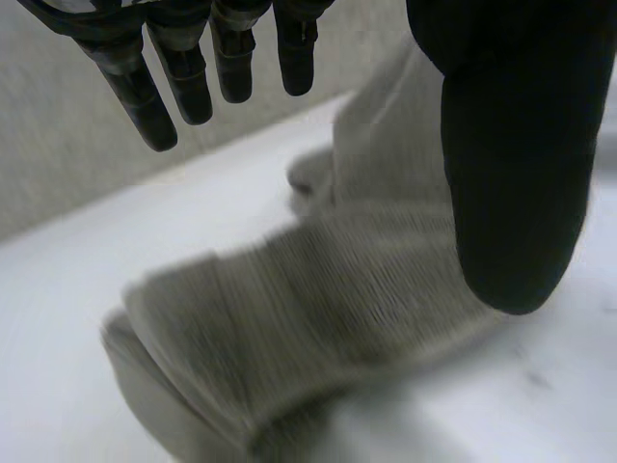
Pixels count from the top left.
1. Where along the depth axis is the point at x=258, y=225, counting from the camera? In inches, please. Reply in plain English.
Relative to the camera, the point at x=258, y=225 sits at a depth of 16.8 inches.
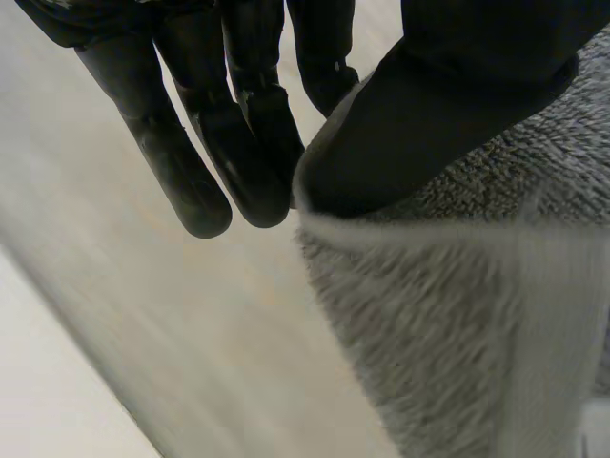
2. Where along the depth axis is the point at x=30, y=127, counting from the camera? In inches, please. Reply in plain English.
Relative to the camera, the point at x=30, y=127 sits at a depth of 20.3 inches.
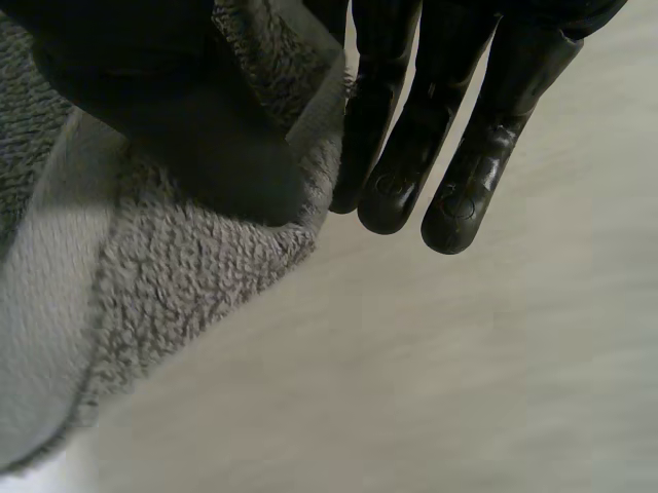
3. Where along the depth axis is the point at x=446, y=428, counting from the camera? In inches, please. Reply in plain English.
Relative to the camera, the point at x=446, y=428 sits at a depth of 22.2 inches.
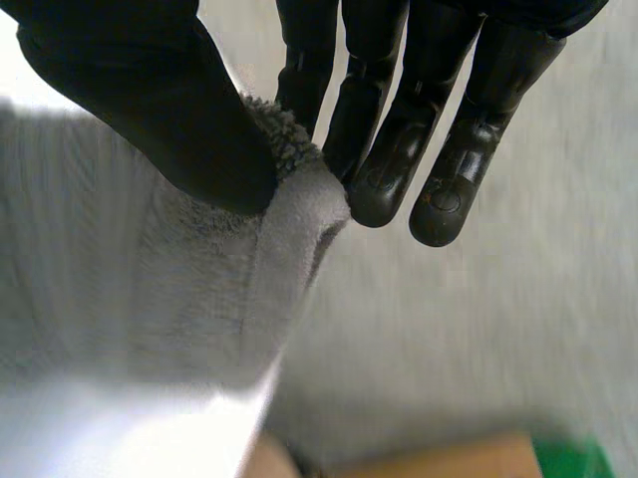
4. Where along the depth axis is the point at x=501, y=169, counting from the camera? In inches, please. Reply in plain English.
Relative to the camera, the point at x=501, y=169 sits at a depth of 22.5 inches.
